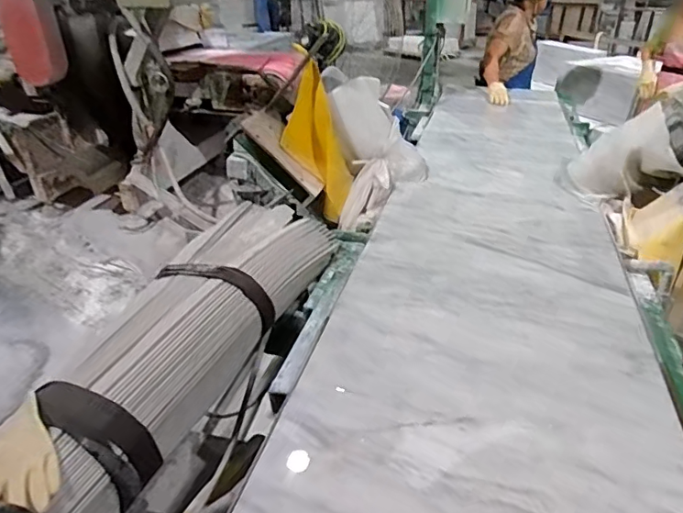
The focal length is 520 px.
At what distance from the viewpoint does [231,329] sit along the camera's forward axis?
107.0 centimetres

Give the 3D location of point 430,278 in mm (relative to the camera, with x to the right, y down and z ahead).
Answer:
(199, 47, 1121)

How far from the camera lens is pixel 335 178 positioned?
1503 mm

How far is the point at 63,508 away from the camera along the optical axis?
0.787 metres

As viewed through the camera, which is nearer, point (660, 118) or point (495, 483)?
point (495, 483)

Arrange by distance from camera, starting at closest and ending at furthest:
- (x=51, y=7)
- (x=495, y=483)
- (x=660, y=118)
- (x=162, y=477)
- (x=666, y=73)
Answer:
(x=495, y=483) < (x=162, y=477) < (x=660, y=118) < (x=51, y=7) < (x=666, y=73)

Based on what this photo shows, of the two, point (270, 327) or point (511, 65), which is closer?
point (270, 327)

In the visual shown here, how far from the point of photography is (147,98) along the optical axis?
2.356 meters

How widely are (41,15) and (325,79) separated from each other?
121.2cm

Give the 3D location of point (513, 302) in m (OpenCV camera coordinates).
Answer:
(0.357, 0.093, 1.039)

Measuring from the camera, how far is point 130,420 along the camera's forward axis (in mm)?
895

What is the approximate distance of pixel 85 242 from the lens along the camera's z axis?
227.3 cm

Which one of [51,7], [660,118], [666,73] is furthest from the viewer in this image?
[666,73]

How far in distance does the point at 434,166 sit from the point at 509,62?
119.5cm

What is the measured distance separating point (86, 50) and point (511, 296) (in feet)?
6.932

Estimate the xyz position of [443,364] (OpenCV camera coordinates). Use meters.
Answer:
(0.181, 0.187, 0.899)

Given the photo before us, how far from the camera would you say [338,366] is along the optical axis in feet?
2.940

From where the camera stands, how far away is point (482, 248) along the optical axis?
4.097 ft

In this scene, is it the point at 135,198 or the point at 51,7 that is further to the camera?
the point at 135,198

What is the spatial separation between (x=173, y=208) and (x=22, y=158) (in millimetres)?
615

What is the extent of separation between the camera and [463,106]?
226.2cm

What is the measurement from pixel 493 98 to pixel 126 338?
6.275 ft

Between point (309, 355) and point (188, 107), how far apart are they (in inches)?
75.17
